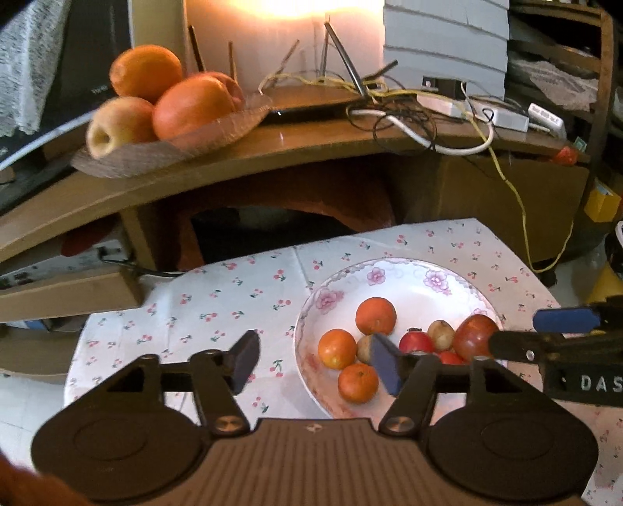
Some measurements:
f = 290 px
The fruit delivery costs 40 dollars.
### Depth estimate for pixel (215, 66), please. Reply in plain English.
Somewhere near 48.0 cm.

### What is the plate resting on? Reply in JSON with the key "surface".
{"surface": "table covered with a white flower-print cloth"}

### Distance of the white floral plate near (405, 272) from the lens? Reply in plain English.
Somewhere near 28.1 cm.

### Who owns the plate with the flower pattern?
Can't tell from the photo.

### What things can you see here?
There is a plate of fruit, a bowl of larger fruit, a wooden desk, tangled cables, a patterned tablecloth and a dark gripper.

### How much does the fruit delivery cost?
The fruit delivery costs 40 dollars.

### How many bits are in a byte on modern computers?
Eight bits

